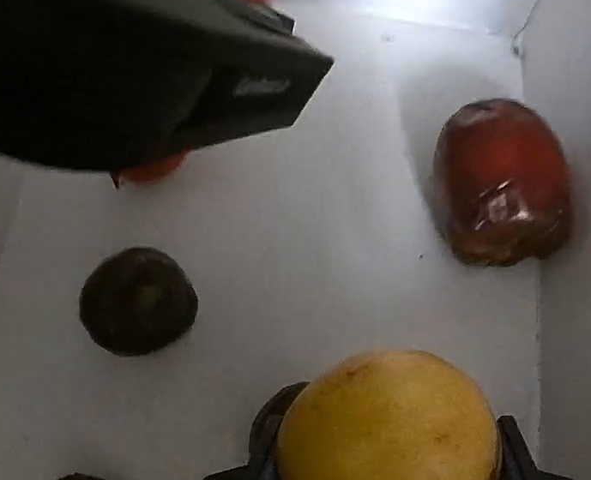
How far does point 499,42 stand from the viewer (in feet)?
0.831

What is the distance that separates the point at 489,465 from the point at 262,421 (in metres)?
0.099

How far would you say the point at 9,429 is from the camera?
0.183 meters

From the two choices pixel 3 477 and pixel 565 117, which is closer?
pixel 3 477

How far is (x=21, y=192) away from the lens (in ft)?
0.723

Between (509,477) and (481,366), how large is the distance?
11.1cm

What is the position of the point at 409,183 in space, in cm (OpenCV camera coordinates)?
(4.8, -2.4, 22.1)

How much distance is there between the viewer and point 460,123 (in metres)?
0.191

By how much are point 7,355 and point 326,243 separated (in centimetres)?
14.2

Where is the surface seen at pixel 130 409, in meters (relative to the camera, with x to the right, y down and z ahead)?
(-0.064, 0.061, 0.186)

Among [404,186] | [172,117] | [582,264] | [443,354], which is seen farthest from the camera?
[404,186]

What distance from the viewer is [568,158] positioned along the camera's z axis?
7.61 inches

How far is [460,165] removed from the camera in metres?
0.183

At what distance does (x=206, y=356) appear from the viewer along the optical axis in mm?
193

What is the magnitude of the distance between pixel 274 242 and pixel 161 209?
0.050 metres

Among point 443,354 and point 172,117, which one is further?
point 443,354

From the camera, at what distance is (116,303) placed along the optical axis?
17.6cm

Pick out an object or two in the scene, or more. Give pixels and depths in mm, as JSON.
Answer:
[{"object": "yellow round fruit", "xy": [387, 453], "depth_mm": 85}]
